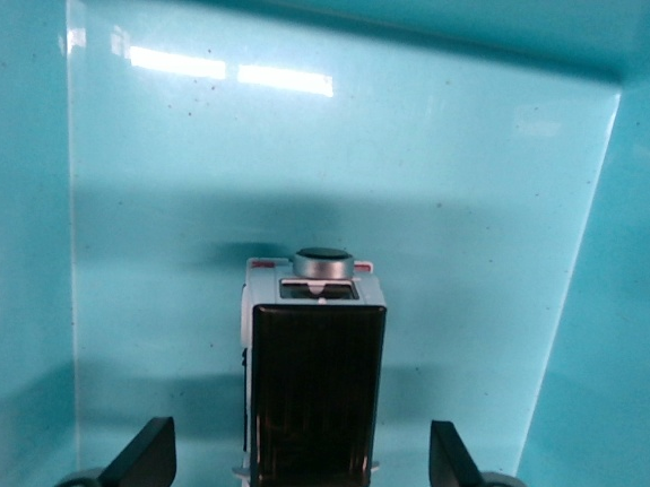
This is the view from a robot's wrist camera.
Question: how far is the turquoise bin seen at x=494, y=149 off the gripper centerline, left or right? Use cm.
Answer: Estimate: 7.8 cm to the right.

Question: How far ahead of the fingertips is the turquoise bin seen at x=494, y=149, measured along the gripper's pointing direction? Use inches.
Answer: Around 1.3 in forward.

